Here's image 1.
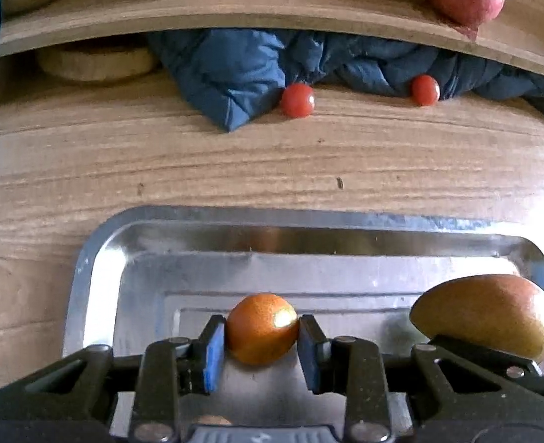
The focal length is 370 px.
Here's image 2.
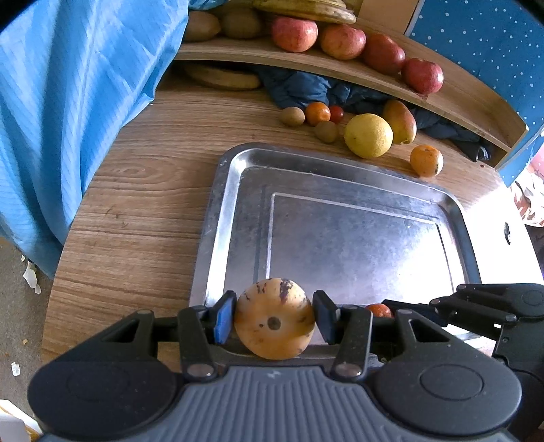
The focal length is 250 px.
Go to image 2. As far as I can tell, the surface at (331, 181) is 0.258 m from the camera.
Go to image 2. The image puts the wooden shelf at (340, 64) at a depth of 0.291 m.
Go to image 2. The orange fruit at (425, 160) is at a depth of 0.269 m.
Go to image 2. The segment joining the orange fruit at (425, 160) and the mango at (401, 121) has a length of 0.067 m.
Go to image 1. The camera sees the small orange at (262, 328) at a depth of 0.146 m.
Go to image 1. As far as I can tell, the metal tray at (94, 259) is 0.175 m from the camera.
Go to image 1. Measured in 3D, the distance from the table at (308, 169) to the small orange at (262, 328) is 0.124 m.
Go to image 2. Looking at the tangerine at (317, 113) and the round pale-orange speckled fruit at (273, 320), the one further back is the tangerine.
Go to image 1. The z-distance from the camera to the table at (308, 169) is 0.239 m.
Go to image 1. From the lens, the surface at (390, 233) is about 0.205 m away.
